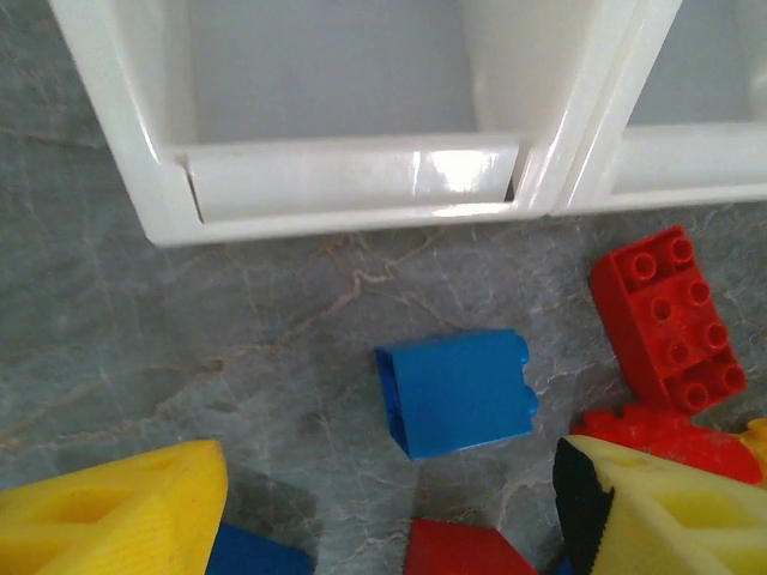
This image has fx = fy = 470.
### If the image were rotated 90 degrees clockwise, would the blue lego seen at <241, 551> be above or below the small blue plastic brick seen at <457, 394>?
above

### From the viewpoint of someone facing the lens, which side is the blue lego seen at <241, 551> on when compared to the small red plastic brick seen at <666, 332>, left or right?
right

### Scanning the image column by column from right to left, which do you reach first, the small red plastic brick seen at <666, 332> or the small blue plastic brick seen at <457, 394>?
the small red plastic brick

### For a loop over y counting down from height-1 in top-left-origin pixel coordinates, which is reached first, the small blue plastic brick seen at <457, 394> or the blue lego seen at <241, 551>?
the blue lego

